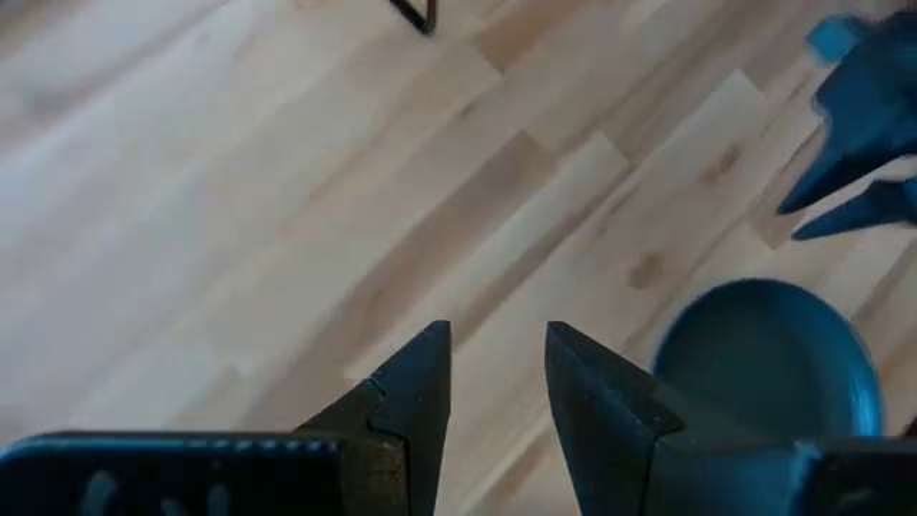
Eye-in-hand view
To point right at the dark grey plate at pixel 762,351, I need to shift 0.233 m to the right and 0.140 m down.
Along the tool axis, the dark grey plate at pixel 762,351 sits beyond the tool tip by 0.230 m.
